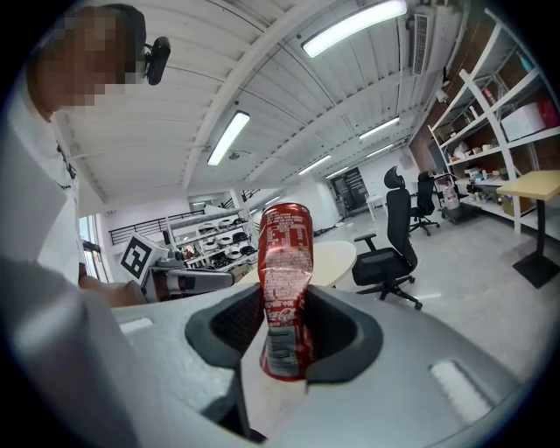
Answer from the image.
The estimated depth of the surface at (376, 112) from the camera is 7.6 ft.
The photo places the surface at (371, 192) at a depth of 16.2 ft.
Straight-line distance, the surface at (371, 192) to the surface at (376, 112): 10.9 ft.
